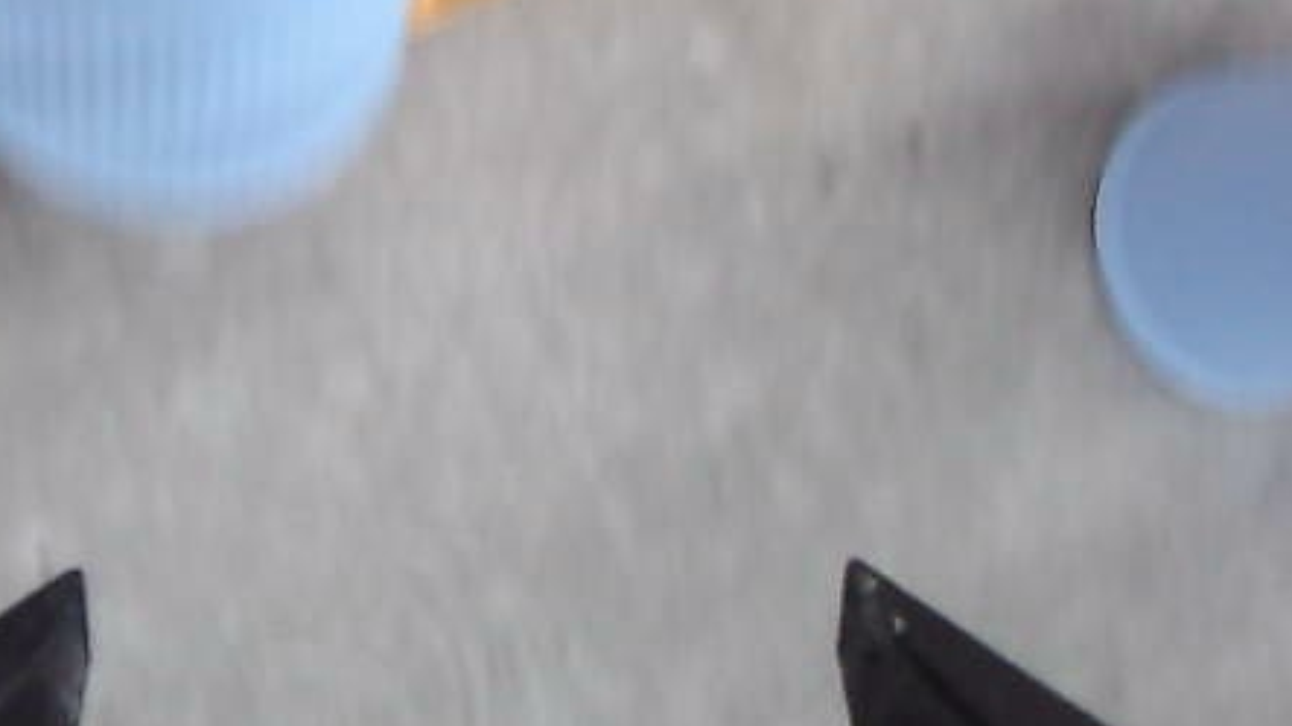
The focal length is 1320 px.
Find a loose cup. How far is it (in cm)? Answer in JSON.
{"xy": [1238, 240], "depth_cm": 29.4}
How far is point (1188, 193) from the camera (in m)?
0.307
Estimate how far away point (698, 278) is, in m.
0.305
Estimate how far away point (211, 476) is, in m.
0.279
